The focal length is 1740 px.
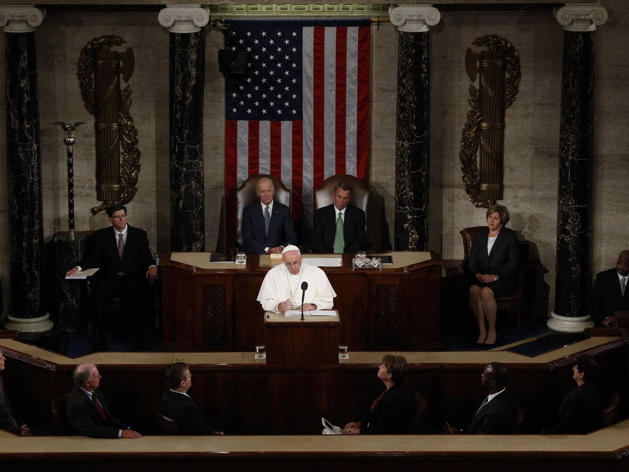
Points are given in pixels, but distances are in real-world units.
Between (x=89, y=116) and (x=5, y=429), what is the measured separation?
10.1 m

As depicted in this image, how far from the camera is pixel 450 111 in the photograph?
22237 mm

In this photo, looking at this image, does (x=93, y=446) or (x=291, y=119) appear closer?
(x=93, y=446)

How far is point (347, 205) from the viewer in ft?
69.0

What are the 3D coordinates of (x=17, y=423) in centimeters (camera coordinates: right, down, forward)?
(-231, 146, 1356)

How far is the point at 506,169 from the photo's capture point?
22317 mm

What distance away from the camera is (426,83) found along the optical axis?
20.9 meters

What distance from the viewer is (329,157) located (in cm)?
2238

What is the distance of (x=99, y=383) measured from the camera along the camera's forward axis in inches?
544

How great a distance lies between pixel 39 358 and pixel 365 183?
8.14m

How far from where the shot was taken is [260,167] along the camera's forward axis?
22.4 metres

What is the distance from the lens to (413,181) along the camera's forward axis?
69.3ft

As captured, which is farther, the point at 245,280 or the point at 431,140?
the point at 431,140

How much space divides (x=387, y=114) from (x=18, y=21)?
16.4 ft

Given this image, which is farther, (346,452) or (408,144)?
(408,144)

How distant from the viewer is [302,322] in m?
14.1

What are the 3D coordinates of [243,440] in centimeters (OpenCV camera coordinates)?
(-48, 137, 1166)

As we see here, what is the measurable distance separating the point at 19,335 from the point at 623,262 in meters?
7.16

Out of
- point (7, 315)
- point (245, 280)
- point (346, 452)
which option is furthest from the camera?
point (7, 315)

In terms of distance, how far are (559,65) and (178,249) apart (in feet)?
17.5

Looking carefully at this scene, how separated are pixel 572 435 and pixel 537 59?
10.8 meters

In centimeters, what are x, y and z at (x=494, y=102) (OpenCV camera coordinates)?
(227, -169, 2193)

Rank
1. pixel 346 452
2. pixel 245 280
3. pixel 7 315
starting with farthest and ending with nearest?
pixel 7 315, pixel 245 280, pixel 346 452
